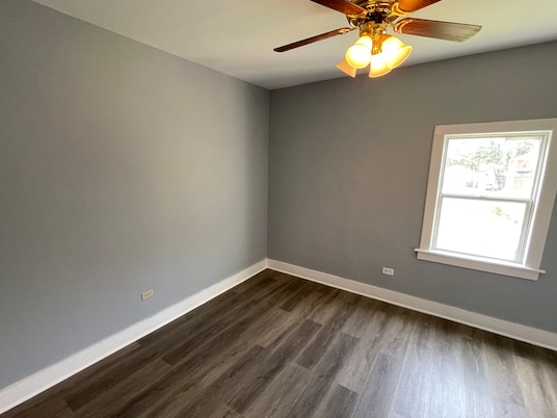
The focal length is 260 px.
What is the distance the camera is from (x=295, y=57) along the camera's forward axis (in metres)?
2.50

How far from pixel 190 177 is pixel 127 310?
4.58ft

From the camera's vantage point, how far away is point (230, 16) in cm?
176

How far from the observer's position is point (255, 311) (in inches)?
113

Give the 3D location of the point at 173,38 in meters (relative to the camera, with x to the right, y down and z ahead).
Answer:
(-0.86, -1.37, 2.09)

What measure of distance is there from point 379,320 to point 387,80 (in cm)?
255

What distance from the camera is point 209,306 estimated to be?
9.69 feet

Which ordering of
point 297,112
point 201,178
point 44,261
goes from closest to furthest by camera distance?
point 44,261 < point 201,178 < point 297,112

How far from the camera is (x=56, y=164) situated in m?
1.74

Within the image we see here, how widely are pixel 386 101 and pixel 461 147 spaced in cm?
89

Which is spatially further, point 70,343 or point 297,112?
point 297,112

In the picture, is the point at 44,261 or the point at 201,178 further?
the point at 201,178

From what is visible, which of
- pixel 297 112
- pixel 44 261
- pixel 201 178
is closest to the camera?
pixel 44 261

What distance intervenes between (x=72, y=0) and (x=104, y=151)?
936 millimetres

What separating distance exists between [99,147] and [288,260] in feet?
9.08

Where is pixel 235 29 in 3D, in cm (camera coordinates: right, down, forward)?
(-33, -133, 195)

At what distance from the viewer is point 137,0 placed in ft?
5.18

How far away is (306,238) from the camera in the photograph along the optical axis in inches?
145

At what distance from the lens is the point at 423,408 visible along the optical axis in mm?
1813

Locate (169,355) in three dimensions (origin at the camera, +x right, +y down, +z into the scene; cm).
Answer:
(-95, 127, 219)

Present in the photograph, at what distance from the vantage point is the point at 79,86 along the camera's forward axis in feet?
5.96

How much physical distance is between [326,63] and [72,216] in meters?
2.64

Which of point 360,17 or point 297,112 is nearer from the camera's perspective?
point 360,17
